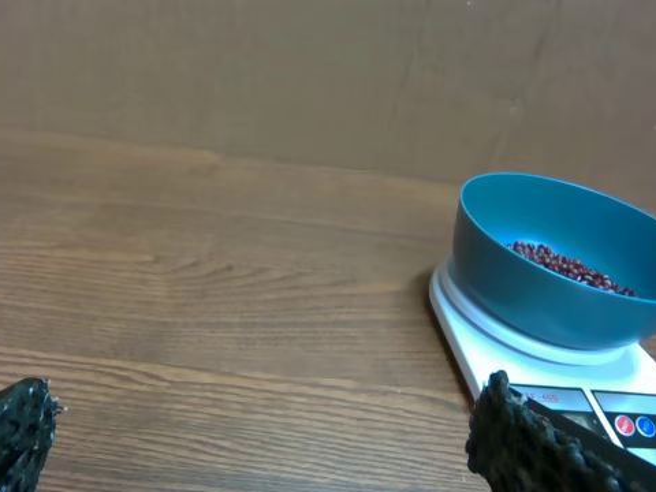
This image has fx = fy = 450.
Input: Is the target, the bowl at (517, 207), left or right of where the fingers are? Return JSON.
Output: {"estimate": "right"}
Input: How far ahead along the tool axis is the bowl from the TCP, in inches? A rough figure will do. Return JSON.
Output: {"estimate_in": 12}
Input: Is the scale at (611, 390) leftward or rightward of the gripper? Return JSON.
Output: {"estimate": "right"}
Input: tcp to the scale along the approach axis, how far
Use inches. A rough figure will do. Return JSON.
Output: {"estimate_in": 6}
